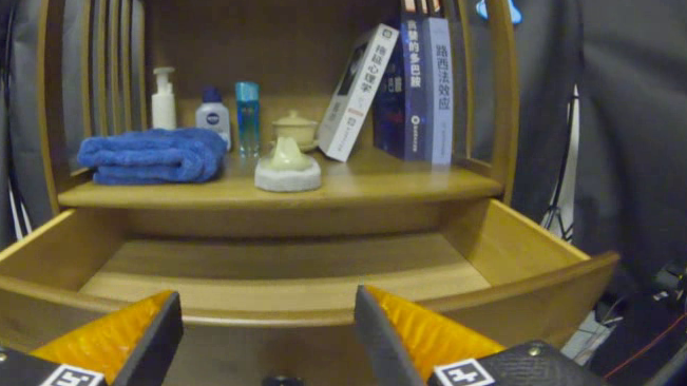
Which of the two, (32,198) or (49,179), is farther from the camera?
(32,198)

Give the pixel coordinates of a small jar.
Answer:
[296, 130]

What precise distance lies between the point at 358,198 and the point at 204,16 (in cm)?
53.3

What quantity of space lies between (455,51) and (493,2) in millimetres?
129

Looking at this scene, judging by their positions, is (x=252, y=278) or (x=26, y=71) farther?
(x=26, y=71)

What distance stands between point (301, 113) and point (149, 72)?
32.7 centimetres

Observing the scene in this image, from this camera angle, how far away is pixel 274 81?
2.081 feet

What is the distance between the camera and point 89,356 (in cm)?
7.2

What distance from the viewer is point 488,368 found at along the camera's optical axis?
0.256ft

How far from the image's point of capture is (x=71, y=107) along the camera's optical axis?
1.865 ft

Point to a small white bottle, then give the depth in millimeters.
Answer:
[213, 116], 564 millimeters

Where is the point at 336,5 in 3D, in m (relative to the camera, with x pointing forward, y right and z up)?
(0.607, 0.004, 0.431)

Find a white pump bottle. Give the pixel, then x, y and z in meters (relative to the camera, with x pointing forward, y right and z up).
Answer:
[164,98], at (0.531, -0.314, 0.191)

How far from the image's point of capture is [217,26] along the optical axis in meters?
0.57

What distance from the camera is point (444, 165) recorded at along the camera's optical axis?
51.7 centimetres

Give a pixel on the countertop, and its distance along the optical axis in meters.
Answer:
(389, 181), 0.420 meters

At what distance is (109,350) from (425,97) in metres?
0.53

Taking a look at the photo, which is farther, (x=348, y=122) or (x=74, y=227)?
(x=348, y=122)

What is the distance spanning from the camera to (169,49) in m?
0.57

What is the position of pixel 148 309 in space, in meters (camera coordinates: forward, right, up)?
(0.112, -0.073, -0.055)

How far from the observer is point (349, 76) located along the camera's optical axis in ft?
1.86

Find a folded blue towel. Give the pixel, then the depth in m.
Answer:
(155, 155), 0.354 m
